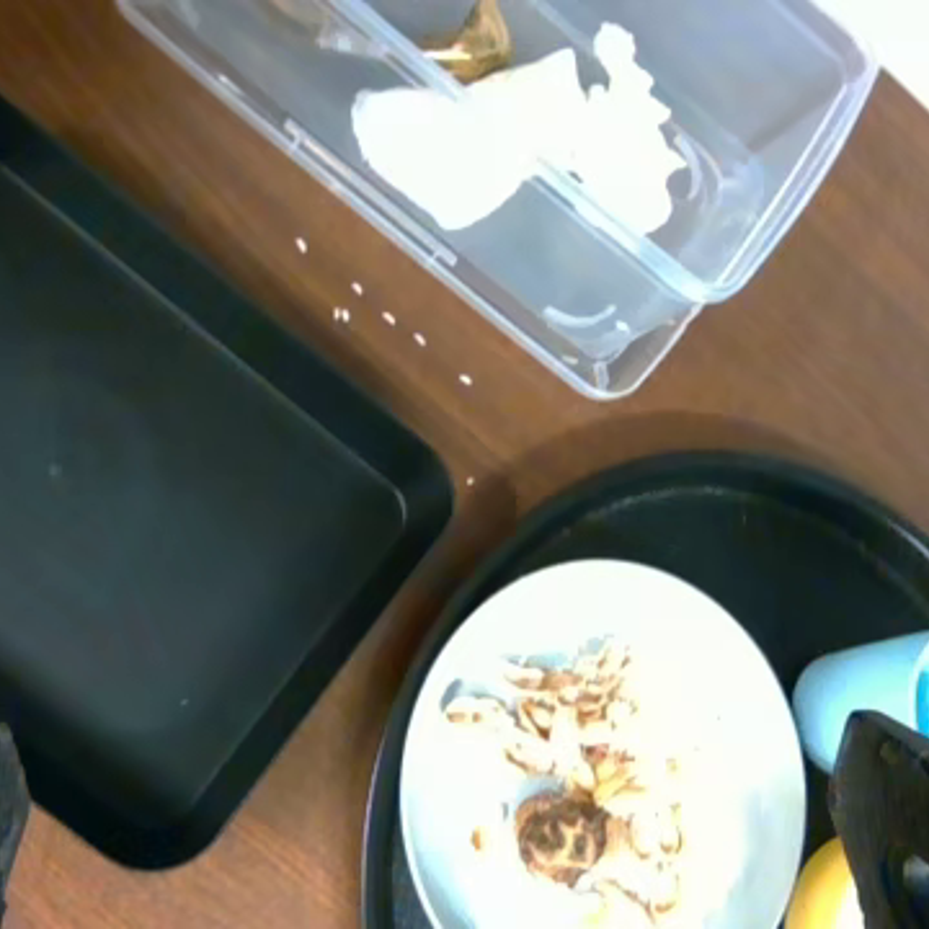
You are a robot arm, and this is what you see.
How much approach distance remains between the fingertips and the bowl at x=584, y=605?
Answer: 23.6cm
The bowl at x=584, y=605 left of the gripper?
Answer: no
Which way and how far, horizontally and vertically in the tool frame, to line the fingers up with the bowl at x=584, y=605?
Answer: 6.7cm to the right, 14.7cm down
